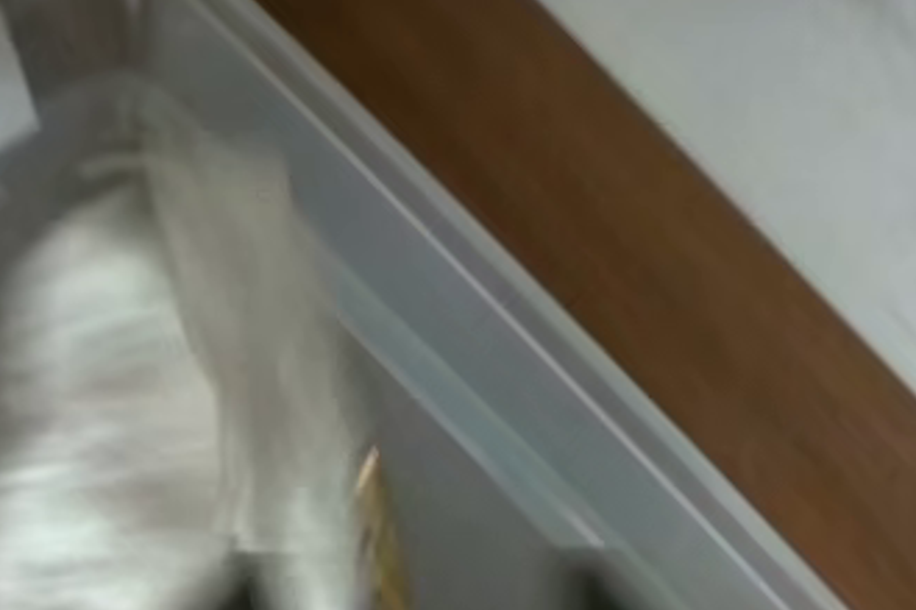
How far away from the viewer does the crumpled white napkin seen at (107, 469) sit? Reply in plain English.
In this image, the depth of the crumpled white napkin seen at (107, 469) is roughly 287 millimetres.
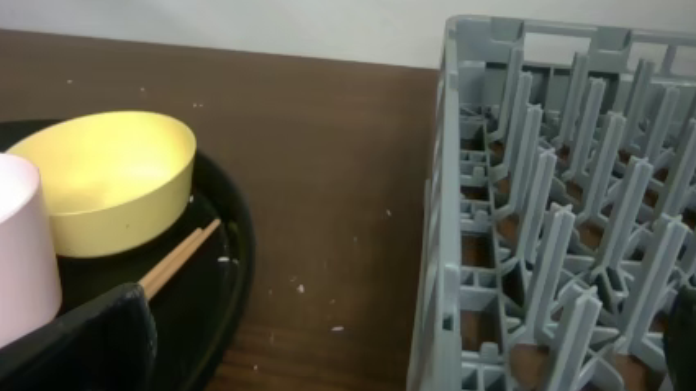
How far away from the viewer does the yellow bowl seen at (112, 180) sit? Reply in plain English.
In this image, the depth of the yellow bowl is roughly 394 millimetres.
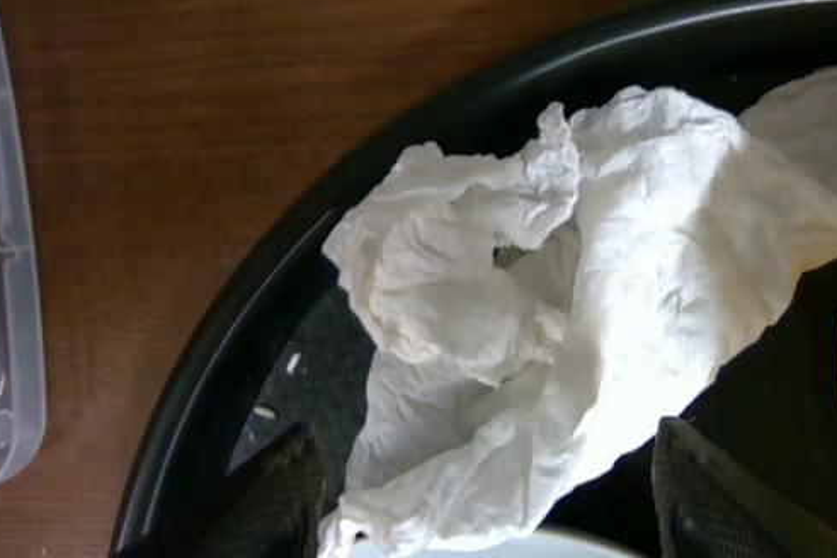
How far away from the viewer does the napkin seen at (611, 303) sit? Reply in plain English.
In this image, the depth of the napkin is roughly 111 millimetres.
